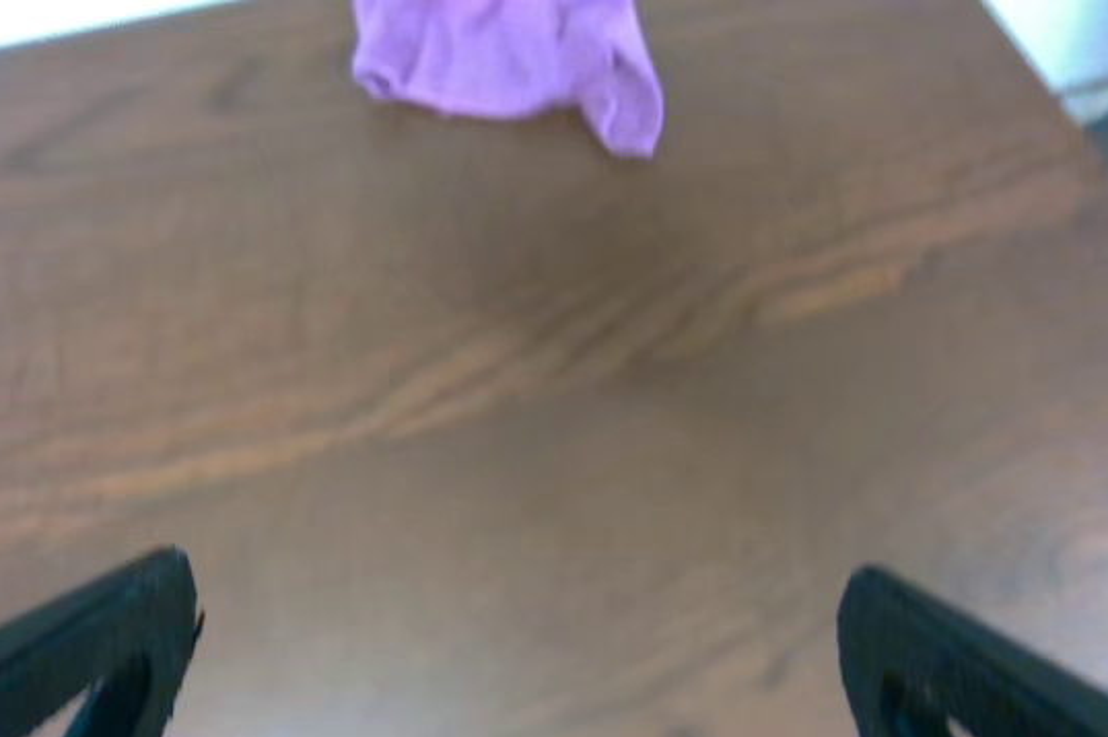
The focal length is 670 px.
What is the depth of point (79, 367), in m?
0.381
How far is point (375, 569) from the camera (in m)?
0.345
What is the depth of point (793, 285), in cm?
40.6
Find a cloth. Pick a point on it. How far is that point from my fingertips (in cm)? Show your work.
Where the fingertips would meet: pixel (513, 612), depth ≈ 9.5 cm
Cloth: pixel (468, 58), depth ≈ 44.6 cm
Ahead = object depth − fingertip depth = 44.6 − 9.5 = 35.1 cm
Right of the fingertips ≈ -3.1 cm
Down from the fingertips ≈ -24.2 cm
Distance = √(ahead² + right² + down²) = √(35.1² + (-3.1)² + (-24.2)²) = 42.7 cm
